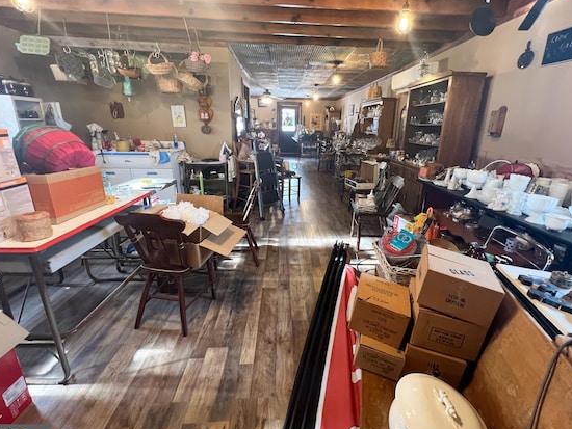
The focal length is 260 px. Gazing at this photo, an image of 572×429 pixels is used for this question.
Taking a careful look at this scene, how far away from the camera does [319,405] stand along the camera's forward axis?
4.19 feet

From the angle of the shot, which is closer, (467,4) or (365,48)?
(467,4)

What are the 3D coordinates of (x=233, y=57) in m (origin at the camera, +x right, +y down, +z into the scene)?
(-0.99, -3.04, 4.99)

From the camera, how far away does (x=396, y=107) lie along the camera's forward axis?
539 centimetres

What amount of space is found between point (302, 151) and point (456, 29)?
8575 mm

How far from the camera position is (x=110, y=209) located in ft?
6.92

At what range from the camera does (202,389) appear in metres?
1.63

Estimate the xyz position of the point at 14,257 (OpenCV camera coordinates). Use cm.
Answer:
(-146, 22, 155)

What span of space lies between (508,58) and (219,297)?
379 cm

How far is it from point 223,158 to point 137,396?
3598 mm

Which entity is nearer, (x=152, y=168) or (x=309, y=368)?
(x=309, y=368)

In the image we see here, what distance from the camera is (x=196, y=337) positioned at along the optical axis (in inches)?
79.0

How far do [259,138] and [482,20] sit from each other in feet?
19.1

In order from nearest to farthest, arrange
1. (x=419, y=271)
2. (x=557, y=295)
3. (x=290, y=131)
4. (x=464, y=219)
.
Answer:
(x=557, y=295)
(x=419, y=271)
(x=464, y=219)
(x=290, y=131)

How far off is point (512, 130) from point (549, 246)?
1.61 m

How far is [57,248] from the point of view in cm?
175

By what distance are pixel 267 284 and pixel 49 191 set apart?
177cm

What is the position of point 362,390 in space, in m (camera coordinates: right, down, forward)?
(0.30, 0.66, 1.02)

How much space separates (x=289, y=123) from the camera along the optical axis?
1268 centimetres

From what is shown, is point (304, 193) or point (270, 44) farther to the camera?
point (304, 193)

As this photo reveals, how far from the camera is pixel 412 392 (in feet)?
2.61

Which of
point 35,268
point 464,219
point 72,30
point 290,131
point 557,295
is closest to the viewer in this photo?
point 557,295

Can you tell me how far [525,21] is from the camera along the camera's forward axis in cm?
196
